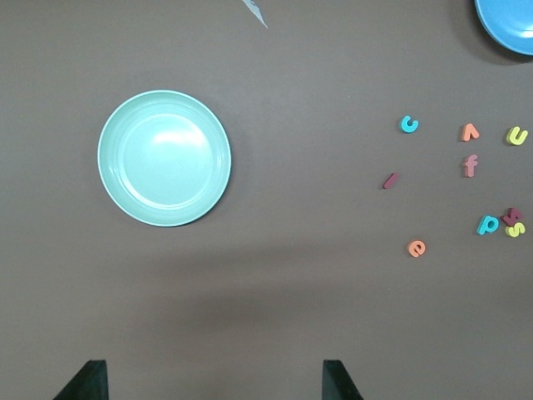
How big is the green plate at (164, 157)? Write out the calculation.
Actual span: about 19.8 cm
Opposite edges: (164, 90), (164, 226)
Span in pixels = 226 - 90 = 136 px
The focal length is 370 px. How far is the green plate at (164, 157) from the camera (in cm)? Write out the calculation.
Depth = focal length * actual span / span in pixels = 370 * 19.8 / 136 = 53.9 cm
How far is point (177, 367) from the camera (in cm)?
61.3
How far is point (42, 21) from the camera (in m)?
0.53
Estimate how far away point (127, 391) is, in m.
0.62
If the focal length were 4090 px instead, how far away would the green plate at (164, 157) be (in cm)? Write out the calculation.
Depth = focal length * actual span / span in pixels = 4090 * 19.8 / 136 = 595.5 cm
